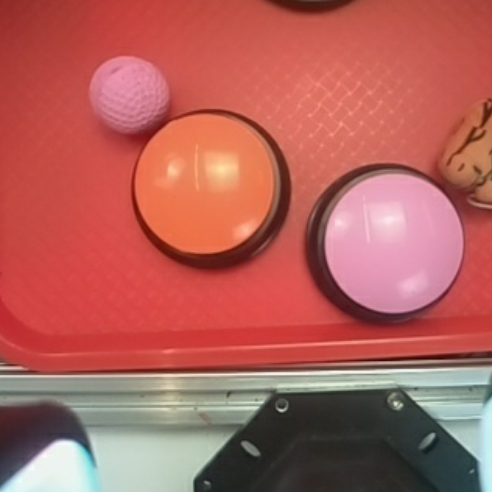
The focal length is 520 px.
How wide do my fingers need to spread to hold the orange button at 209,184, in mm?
79 mm
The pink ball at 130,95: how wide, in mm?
41 mm
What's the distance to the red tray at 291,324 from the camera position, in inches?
11.3 in
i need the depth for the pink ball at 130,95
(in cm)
25.6 cm
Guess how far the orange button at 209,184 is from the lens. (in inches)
10.2 in
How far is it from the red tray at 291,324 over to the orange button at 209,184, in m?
0.089 m
